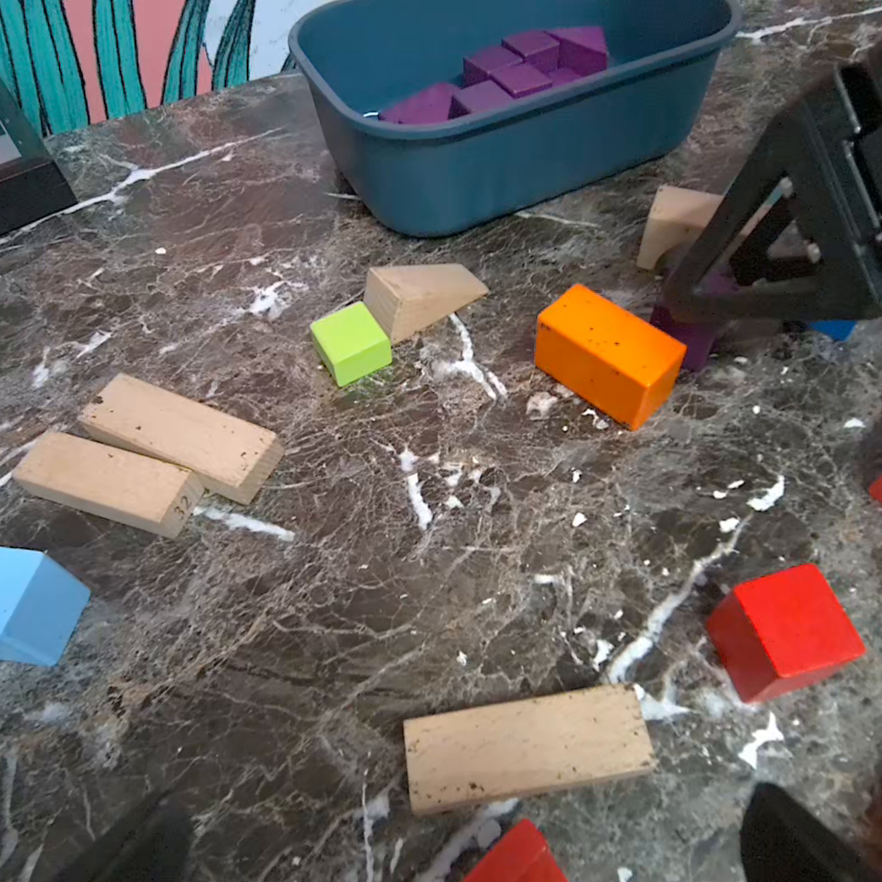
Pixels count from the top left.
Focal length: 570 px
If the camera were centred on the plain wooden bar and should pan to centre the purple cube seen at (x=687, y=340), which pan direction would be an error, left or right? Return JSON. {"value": "left"}
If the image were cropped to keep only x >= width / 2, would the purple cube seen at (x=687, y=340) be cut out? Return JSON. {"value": "no"}
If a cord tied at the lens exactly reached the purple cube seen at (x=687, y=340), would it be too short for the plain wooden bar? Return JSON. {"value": "no"}
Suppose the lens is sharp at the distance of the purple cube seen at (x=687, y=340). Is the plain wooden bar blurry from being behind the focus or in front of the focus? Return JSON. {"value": "in front of the focus"}
